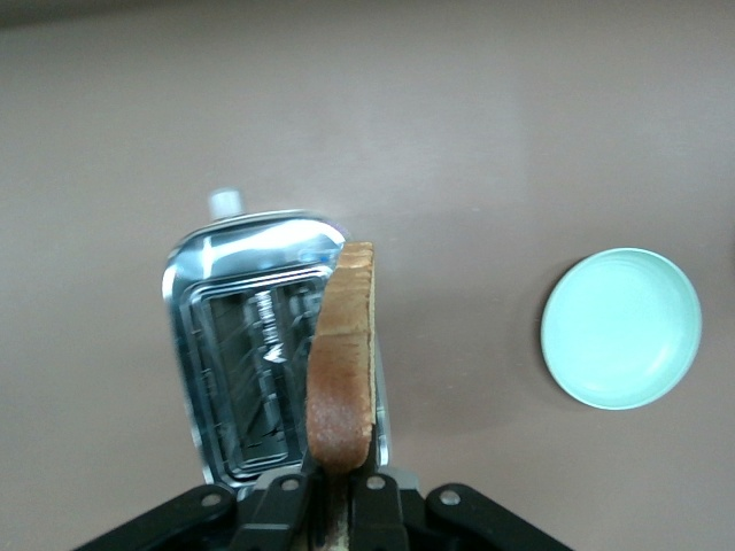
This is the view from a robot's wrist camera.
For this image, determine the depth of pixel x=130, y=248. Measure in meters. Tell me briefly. About 0.509 meters.
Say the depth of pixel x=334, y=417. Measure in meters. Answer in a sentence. It's roughly 0.123 meters from the lens.
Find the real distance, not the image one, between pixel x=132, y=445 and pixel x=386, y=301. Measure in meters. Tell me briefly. Best guess: 0.351 meters.
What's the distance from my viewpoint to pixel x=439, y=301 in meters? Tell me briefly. Estimated at 0.539 meters.
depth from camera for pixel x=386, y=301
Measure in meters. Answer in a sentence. That's 0.534 meters.
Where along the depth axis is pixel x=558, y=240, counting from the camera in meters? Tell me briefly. About 0.540 meters.
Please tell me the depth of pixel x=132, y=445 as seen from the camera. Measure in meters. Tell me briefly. Around 0.530 meters.
